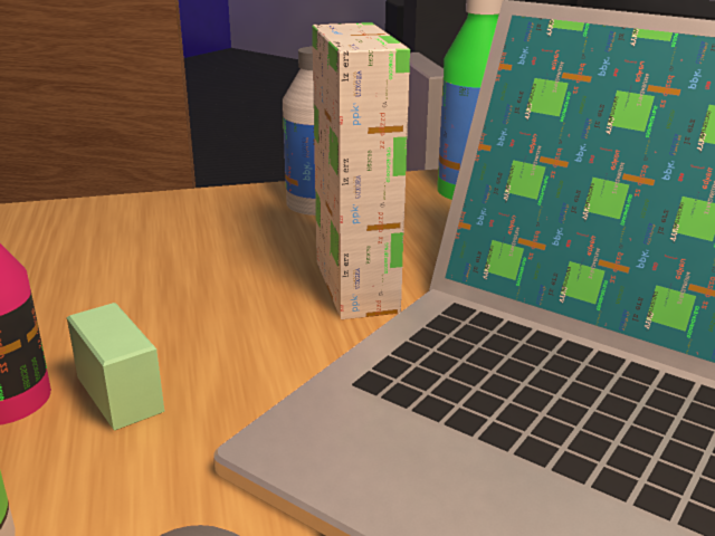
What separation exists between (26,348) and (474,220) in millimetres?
275

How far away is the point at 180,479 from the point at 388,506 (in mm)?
103

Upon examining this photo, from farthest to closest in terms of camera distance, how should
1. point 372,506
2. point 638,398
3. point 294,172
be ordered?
point 294,172
point 638,398
point 372,506

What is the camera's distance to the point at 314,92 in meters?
0.521

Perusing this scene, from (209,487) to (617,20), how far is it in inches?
13.51

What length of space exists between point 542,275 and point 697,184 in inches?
3.99

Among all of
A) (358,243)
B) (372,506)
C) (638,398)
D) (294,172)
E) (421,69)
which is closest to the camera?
(372,506)

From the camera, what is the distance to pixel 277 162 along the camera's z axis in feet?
9.031

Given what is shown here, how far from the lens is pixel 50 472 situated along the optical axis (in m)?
0.378

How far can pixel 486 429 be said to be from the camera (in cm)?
38.9

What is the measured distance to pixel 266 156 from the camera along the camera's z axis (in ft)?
9.205

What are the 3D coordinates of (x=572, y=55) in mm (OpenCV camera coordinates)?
(129, -128, 472)

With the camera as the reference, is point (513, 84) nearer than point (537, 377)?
No

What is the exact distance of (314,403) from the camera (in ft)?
1.341

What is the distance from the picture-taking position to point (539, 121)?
483 mm

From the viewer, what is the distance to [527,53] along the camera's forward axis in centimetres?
48.8

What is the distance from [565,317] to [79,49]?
3.933 ft

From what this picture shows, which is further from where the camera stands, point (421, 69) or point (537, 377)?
point (421, 69)

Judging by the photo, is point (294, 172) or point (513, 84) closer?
point (513, 84)

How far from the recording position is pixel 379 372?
0.434 meters

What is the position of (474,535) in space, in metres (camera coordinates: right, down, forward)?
(0.049, 0.111, 0.328)

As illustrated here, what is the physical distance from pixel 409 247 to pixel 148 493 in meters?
0.302

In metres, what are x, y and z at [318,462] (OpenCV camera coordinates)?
(-0.018, 0.091, 0.368)
